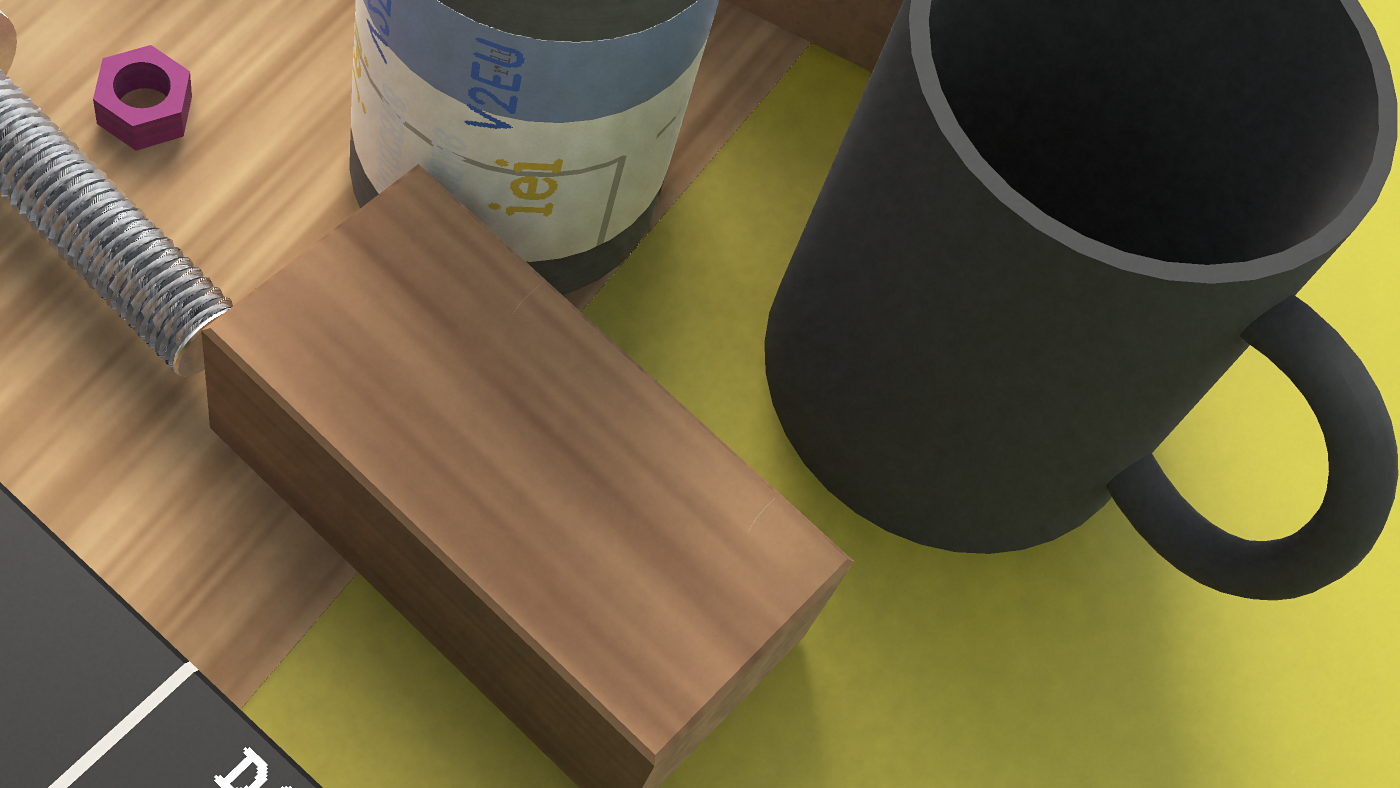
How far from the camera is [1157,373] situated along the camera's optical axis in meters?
0.305

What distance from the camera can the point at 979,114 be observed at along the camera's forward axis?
0.369 meters

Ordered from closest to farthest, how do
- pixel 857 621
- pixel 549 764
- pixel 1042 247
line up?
pixel 1042 247
pixel 549 764
pixel 857 621

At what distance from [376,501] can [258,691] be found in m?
0.045

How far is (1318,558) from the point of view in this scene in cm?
31.2

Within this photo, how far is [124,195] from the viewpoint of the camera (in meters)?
0.351

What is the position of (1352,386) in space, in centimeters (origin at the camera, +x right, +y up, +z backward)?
(9.6, 0.1, -29.2)

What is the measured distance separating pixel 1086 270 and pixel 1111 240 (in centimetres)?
10.7

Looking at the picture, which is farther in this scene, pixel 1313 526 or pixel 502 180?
pixel 502 180

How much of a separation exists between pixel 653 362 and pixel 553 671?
0.085 metres

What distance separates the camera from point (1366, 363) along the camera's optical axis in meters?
0.403

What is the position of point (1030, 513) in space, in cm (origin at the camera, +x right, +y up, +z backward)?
(5.8, -2.1, -35.3)

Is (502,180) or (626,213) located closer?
(502,180)

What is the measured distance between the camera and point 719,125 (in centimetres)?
40.0

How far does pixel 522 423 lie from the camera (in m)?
0.321

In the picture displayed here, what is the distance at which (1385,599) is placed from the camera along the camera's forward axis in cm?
38.0

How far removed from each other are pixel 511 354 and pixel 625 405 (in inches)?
0.80

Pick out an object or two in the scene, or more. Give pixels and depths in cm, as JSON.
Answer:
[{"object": "mug", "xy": [1058, 336], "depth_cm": 29.6}]
